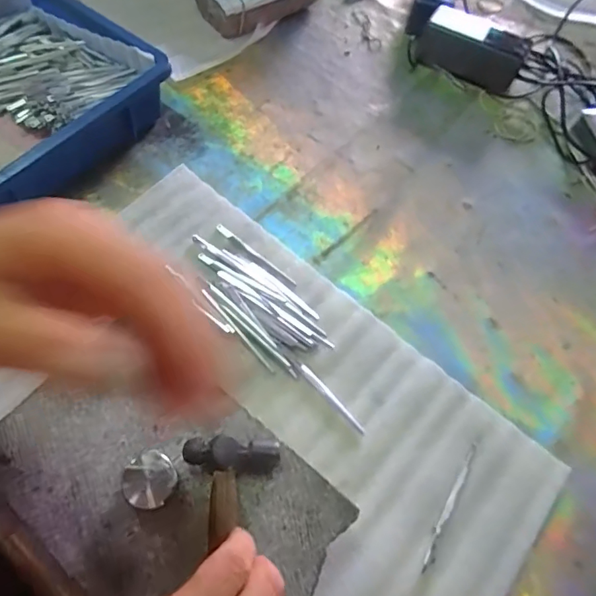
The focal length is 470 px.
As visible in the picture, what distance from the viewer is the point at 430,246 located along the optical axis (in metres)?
0.51

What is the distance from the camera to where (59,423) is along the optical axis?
1.094 ft

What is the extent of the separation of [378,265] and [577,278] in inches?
8.37

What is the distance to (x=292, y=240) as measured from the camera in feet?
1.61

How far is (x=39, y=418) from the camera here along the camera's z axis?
0.33m

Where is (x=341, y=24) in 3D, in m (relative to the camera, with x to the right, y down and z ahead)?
(0.063, -0.395, 0.672)

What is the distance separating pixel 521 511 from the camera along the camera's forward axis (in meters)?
0.40

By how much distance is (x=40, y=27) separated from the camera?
1.858 ft

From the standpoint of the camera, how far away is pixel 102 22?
20.89 inches

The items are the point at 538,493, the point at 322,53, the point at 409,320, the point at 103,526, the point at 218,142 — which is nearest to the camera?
the point at 103,526

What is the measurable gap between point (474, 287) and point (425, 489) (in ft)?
0.69

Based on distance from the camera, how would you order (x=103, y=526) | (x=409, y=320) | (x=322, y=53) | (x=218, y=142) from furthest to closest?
(x=322, y=53)
(x=218, y=142)
(x=409, y=320)
(x=103, y=526)

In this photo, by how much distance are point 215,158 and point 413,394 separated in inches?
12.95

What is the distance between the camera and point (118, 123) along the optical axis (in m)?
0.48

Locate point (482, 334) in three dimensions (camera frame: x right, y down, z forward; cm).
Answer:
(17.6, 3.4, 47.5)

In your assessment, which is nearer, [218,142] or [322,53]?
[218,142]

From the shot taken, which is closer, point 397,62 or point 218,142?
point 218,142

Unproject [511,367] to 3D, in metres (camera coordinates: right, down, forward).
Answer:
(0.195, 0.063, 0.460)

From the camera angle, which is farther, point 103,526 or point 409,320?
point 409,320

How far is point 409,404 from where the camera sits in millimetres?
429

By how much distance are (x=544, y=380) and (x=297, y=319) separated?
232 mm

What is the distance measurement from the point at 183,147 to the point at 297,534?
413mm

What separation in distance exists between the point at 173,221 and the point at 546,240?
40.5cm
